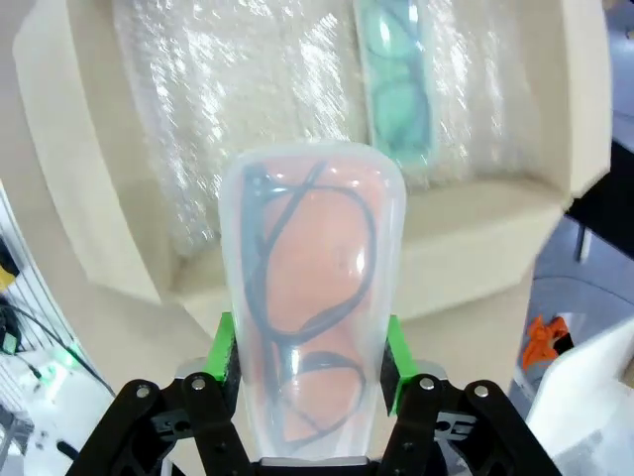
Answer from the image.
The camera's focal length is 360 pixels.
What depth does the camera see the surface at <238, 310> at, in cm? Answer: 12.1
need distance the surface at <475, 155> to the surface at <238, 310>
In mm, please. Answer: 296
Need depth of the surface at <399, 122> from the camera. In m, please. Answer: 0.288
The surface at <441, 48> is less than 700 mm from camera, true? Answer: Yes.
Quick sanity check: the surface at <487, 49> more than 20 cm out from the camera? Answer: Yes.
